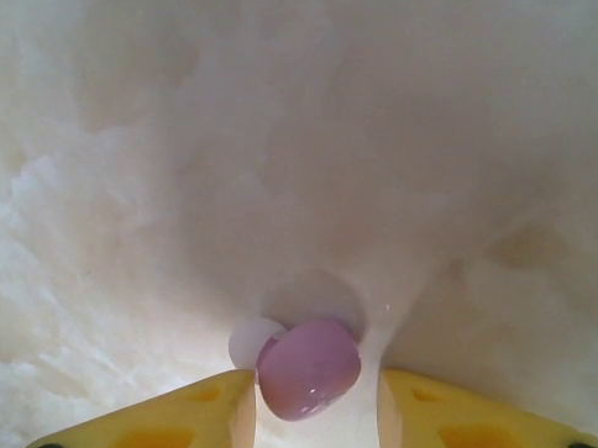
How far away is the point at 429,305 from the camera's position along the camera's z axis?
3.13 inches

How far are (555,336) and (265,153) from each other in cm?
5.3

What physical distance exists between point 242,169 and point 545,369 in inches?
2.31

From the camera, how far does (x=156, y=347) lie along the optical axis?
12.5 centimetres

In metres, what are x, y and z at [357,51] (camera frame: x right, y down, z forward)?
(0.008, -0.024, 0.065)

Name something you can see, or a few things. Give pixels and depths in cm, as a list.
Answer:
- small glossy pink-purple plastic earbud (309, 368): 8.4 cm
- pale marbled table (413, 94): 6.4 cm

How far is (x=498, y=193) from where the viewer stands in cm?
6.5

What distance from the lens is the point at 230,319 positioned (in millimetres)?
105

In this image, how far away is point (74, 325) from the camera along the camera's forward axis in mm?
140

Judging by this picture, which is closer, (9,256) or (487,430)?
(487,430)

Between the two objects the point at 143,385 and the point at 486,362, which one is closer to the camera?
the point at 486,362

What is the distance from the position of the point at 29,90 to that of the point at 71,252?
0.041 meters

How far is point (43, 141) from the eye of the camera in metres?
0.107

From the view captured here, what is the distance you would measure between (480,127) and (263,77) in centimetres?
3.3

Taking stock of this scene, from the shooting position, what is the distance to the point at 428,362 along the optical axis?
0.280 ft

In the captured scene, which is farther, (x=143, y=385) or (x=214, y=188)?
(x=143, y=385)

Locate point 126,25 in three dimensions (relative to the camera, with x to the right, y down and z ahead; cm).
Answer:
(-2.9, -3.4, 8.1)

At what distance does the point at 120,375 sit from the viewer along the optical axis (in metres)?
0.141
